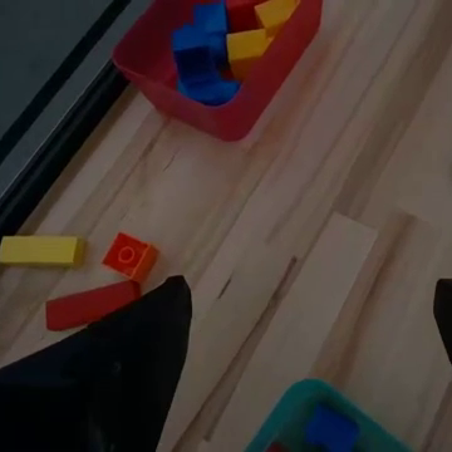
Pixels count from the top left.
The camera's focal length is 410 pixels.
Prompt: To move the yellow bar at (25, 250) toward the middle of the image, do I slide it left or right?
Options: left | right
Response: right

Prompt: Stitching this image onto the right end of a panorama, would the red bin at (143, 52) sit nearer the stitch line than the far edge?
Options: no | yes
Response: yes

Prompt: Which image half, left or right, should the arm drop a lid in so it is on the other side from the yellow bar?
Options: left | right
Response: right

